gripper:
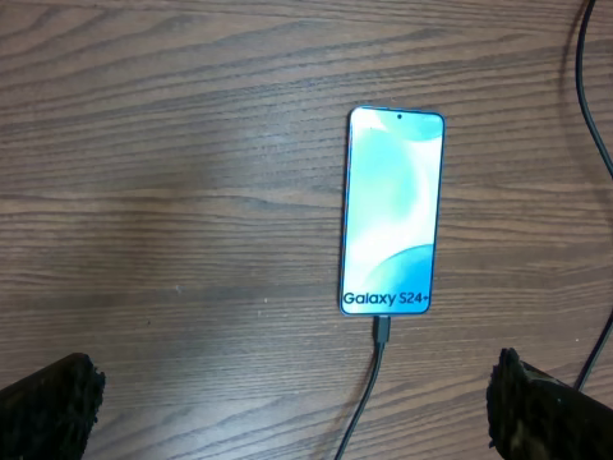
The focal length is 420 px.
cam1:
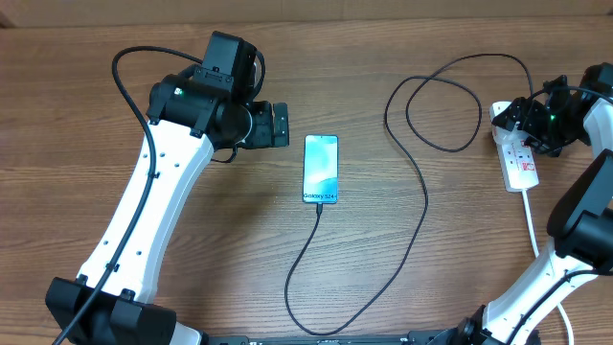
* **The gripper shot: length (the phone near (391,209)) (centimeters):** 15.7
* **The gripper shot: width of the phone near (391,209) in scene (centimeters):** 7.4
